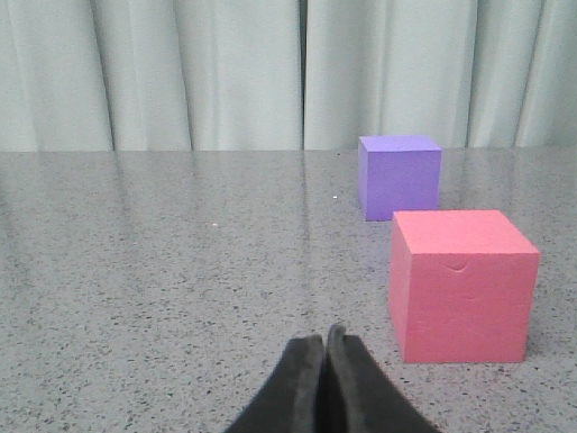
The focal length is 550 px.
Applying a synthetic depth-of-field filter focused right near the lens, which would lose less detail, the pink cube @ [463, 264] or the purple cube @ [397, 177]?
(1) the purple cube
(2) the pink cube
2
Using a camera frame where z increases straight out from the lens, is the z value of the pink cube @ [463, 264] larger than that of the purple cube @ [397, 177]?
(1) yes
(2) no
2
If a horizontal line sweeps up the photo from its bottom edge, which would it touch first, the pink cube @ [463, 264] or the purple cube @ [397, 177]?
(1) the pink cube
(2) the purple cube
1
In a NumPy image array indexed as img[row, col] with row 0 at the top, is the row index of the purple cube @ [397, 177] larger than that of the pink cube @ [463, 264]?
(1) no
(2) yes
1
